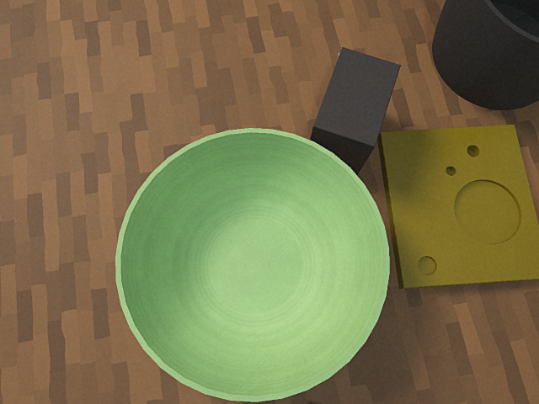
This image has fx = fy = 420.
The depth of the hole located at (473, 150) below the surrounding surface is 8mm.
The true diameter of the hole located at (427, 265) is 13mm.
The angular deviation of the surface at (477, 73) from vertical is 5 deg.
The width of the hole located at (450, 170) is 7mm.
